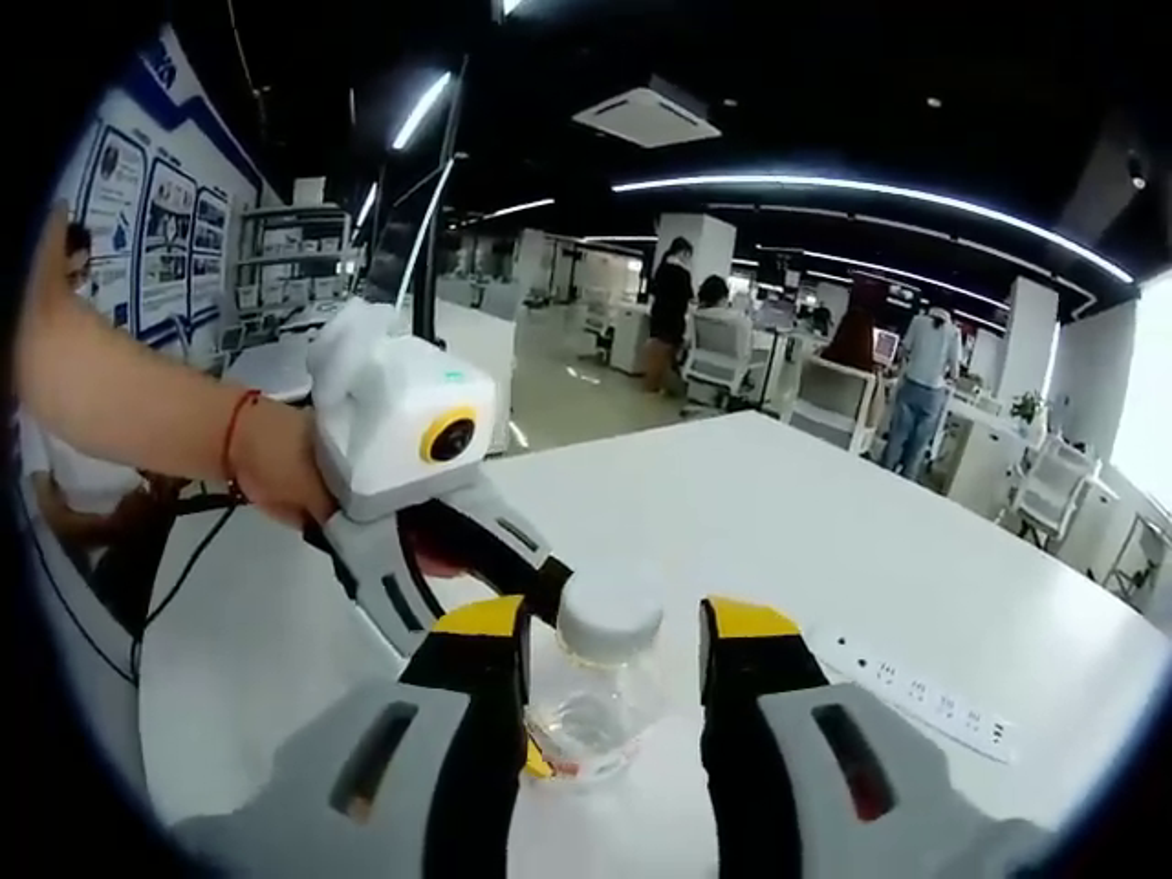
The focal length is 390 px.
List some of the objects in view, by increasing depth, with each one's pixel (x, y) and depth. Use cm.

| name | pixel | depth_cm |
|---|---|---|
| white office chair | [832, 403] | 178.4 |
| ceiling air conditioner | [658, 114] | 232.4 |
| computer monitor | [885, 343] | 250.2 |
| white office chair | [722, 365] | 273.0 |
| white office chair | [596, 314] | 470.0 |

